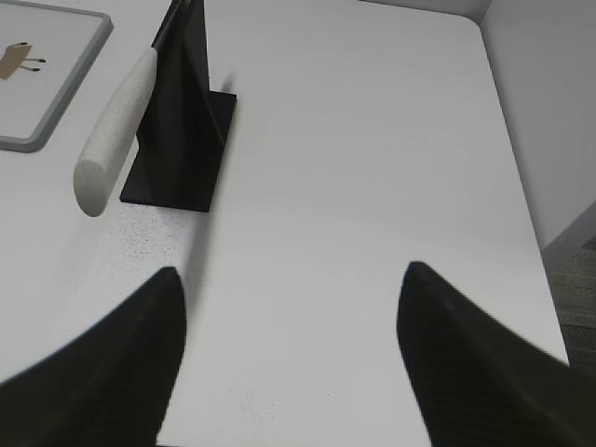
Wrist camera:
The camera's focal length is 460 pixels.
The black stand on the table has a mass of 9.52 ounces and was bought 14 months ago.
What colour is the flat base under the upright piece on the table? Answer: Black
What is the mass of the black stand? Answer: 9.52 ounces
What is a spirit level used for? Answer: A spirit level is used to check whether a surface is perfectly horizontal or vertical.
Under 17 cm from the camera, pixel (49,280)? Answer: nope
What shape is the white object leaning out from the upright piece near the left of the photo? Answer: It is long and rounded, like a slightly curved cylinder.
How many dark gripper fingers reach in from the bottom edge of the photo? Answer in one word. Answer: Two
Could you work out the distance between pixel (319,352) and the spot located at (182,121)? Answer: 22.4 cm
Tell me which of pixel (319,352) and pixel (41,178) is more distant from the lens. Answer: pixel (41,178)
